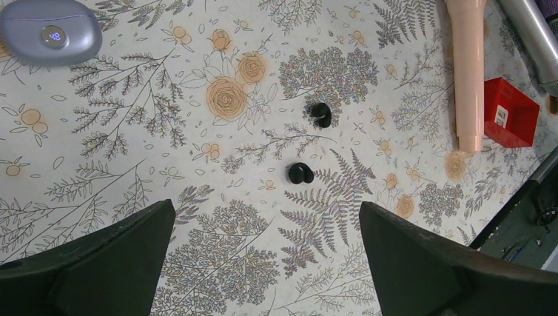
depth of the point at <420, 38> - 419 millimeters
farther object (the point at <160, 196> | the point at <93, 280>) - The point at <160, 196>
the point at <178, 76> camera distance - 286 millimeters
